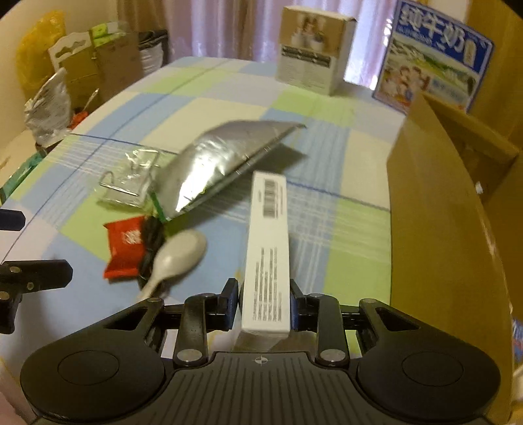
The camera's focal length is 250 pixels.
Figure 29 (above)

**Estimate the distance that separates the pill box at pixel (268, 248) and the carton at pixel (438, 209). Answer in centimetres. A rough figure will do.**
13

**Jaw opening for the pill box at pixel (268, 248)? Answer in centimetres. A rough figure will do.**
2

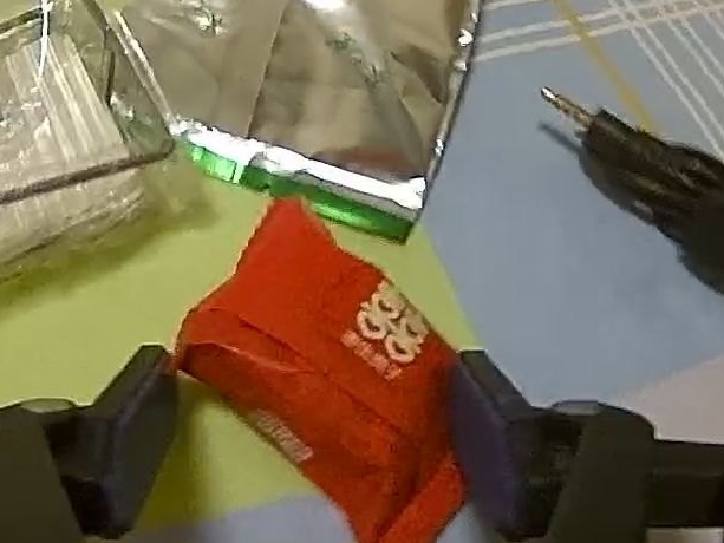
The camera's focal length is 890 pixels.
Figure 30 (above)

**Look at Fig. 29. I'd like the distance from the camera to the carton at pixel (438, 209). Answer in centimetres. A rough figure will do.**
15

